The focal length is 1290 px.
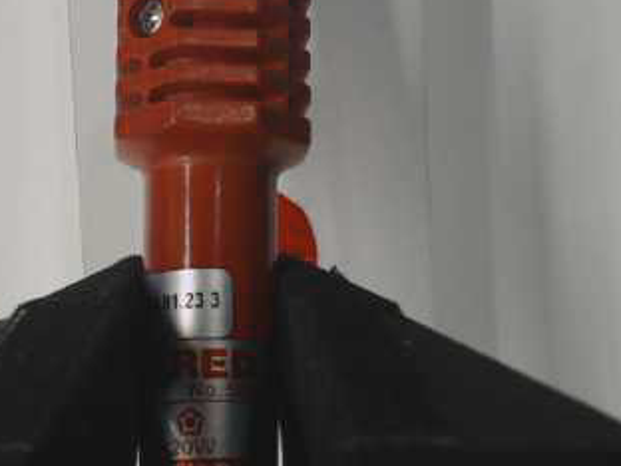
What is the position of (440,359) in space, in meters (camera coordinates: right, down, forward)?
(0.011, 0.010, 0.106)

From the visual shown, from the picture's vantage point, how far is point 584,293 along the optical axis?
0.225 m

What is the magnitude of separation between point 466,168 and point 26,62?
0.253 feet

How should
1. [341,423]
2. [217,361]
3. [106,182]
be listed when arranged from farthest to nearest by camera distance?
[106,182], [217,361], [341,423]

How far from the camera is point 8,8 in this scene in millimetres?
218

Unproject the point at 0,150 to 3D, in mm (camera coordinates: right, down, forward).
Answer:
(-53, -14, 219)

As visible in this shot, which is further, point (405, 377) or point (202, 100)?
point (202, 100)

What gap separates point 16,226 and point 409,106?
0.070m

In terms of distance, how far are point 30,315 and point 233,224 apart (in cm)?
3.4

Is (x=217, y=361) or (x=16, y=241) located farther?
(x=16, y=241)

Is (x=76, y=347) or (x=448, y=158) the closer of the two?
(x=76, y=347)

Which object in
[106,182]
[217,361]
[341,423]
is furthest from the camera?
[106,182]

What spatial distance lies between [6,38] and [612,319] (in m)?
0.114

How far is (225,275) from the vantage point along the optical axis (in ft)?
0.482

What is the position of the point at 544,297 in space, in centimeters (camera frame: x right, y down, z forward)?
(4.0, 1.1, 22.5)

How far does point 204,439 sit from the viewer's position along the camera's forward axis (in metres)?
0.143

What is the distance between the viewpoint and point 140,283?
0.148m

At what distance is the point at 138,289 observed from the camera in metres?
0.145

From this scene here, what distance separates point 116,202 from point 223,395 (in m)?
0.064

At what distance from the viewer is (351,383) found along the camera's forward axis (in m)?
0.100

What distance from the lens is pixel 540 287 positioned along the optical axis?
225 mm

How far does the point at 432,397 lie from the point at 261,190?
60mm

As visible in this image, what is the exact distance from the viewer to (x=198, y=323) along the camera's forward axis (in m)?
0.145
